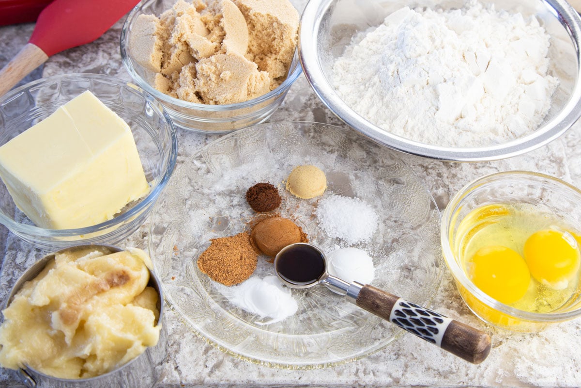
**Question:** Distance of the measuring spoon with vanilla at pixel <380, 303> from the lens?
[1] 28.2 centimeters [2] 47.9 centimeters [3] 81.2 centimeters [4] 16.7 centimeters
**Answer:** [2] 47.9 centimeters

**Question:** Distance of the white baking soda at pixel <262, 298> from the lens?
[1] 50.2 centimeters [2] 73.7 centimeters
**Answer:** [1] 50.2 centimeters

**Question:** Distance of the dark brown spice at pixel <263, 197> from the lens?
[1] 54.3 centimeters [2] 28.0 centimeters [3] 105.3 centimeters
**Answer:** [1] 54.3 centimeters

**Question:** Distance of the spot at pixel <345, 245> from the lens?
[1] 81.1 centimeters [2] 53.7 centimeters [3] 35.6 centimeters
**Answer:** [2] 53.7 centimeters

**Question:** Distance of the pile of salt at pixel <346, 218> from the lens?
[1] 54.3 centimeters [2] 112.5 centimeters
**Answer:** [1] 54.3 centimeters

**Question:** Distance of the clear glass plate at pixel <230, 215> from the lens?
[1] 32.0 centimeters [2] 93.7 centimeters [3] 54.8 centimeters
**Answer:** [3] 54.8 centimeters

